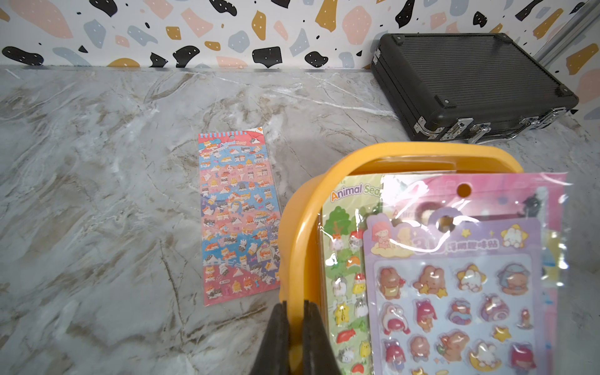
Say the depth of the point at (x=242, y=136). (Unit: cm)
Depth: 31.1cm.
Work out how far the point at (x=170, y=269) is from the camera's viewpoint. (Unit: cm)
Its depth is about 22.1cm.
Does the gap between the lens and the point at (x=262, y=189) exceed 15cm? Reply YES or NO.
YES
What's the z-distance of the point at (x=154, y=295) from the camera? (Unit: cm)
About 20.9cm from the camera.
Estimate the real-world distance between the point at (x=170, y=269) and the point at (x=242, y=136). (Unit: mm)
~187mm
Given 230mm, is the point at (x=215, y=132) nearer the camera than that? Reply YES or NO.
NO
